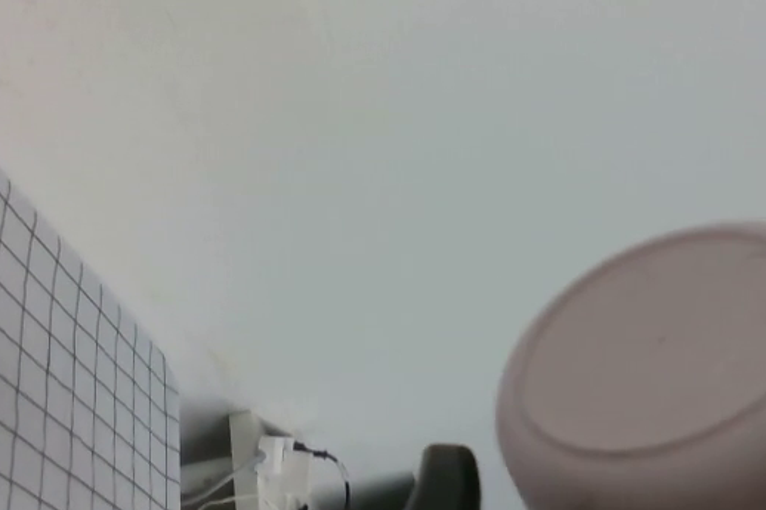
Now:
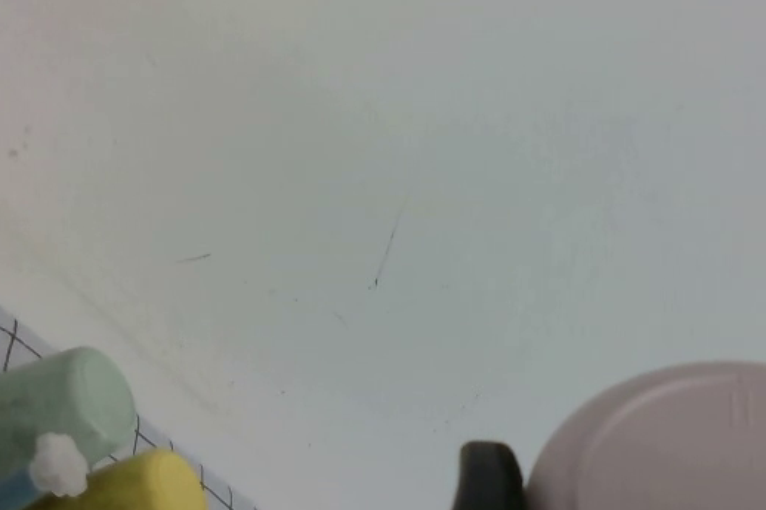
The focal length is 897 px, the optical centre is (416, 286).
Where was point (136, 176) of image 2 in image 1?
out of view
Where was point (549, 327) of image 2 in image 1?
[395, 97]
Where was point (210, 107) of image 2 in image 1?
out of view
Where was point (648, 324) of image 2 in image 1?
[493, 120]
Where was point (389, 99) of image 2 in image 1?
out of view
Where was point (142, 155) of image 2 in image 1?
out of view
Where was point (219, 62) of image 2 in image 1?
out of view
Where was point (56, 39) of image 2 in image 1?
out of view
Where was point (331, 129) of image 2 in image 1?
out of view
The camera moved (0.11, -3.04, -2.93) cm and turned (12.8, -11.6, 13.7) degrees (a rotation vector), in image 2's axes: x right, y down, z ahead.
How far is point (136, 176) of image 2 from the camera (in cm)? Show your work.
Match in image 1: out of view, so can't triangulate
Estimated depth ≈ 62.2 cm
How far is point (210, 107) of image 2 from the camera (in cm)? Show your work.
Match in image 1: out of view, so can't triangulate
Estimated depth ≈ 60.0 cm
